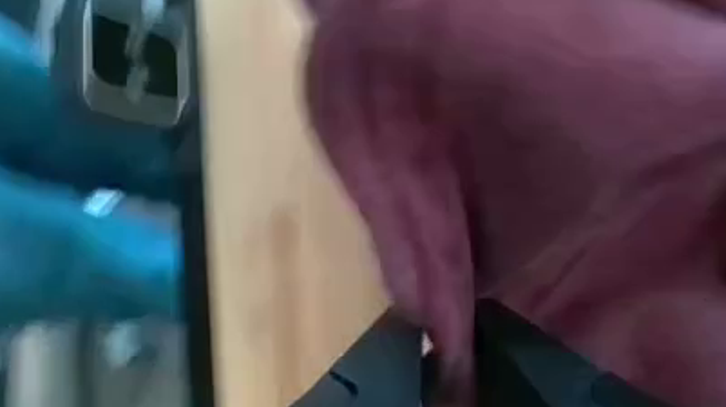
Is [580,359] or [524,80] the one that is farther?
[524,80]

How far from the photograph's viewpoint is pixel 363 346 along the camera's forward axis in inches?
3.23

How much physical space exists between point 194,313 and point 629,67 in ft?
0.72

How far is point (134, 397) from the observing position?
5.771 ft

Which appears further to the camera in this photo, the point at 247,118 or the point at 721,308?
the point at 247,118

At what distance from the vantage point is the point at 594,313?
0.12 meters

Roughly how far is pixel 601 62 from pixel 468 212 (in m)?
0.04

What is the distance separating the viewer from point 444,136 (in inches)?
4.22

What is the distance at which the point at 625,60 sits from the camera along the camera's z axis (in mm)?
100

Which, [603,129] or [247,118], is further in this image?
[247,118]

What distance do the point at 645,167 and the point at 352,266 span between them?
0.13m

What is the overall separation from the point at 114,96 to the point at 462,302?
0.655 feet

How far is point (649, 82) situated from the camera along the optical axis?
0.10 m

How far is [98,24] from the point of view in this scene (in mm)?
245

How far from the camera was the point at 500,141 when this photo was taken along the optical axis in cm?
10.6

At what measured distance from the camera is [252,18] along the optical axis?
0.855 ft

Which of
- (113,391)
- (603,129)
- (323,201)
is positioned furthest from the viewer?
(113,391)

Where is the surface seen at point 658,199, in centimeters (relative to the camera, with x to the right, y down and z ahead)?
(5.6, -0.1, 10.8)

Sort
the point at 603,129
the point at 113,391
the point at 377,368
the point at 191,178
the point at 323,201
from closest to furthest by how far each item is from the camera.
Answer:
the point at 377,368 → the point at 603,129 → the point at 323,201 → the point at 191,178 → the point at 113,391

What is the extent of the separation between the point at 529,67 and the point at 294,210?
15.0cm

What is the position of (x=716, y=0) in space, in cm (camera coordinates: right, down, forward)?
(6.7, -3.9, 10.8)

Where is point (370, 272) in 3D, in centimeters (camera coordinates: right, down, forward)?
(0.3, 2.5, 21.5)

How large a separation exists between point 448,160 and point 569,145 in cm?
2.2
